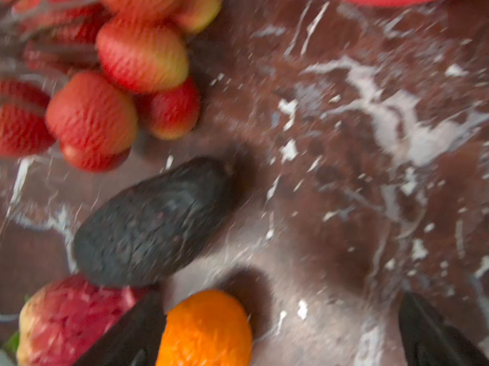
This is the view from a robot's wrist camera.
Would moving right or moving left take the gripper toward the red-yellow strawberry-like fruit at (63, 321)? left
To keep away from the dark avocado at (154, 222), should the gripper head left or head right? right
